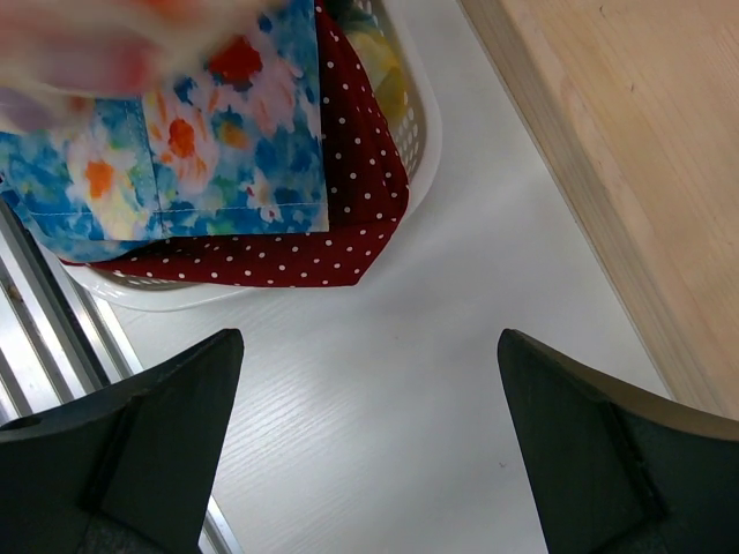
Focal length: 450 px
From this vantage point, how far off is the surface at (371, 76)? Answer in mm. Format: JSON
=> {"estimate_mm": 272}
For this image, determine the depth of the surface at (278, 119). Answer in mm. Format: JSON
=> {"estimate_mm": 181}
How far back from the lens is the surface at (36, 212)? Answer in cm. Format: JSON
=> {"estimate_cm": 19.6}
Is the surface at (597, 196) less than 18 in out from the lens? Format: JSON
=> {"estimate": true}
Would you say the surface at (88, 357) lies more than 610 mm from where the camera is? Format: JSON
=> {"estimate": false}
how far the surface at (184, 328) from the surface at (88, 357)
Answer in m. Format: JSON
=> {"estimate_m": 0.075}
